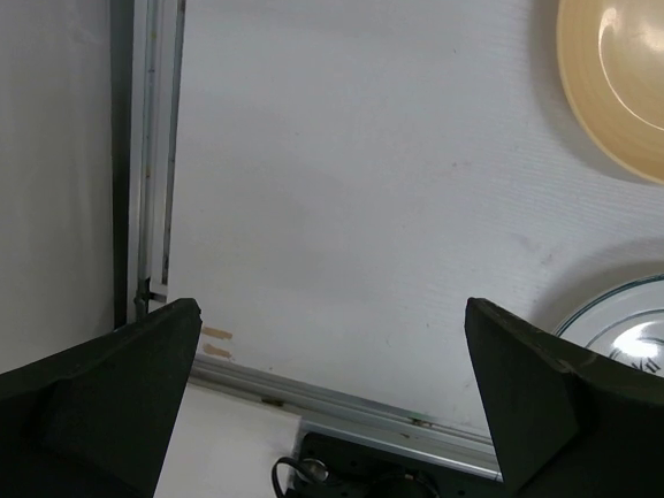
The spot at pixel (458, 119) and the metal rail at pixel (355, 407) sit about 25.2 cm from each other.
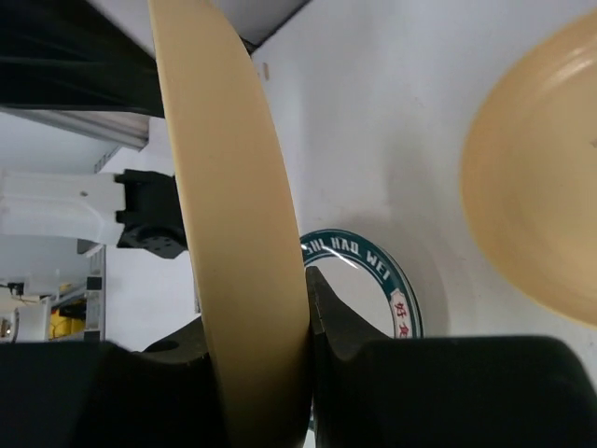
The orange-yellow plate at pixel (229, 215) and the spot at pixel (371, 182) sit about 28.9 cm from each other.
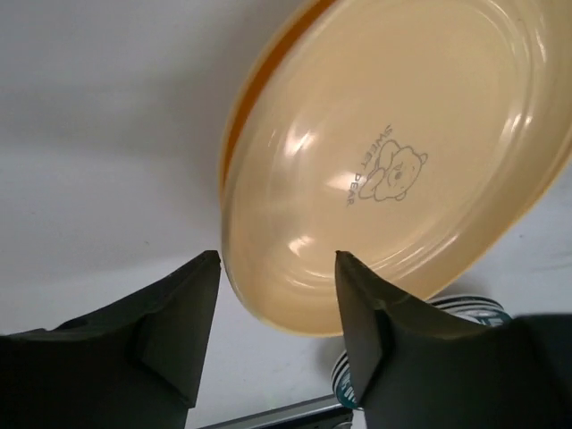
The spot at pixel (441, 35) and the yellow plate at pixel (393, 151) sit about 5.5 cm from each other.
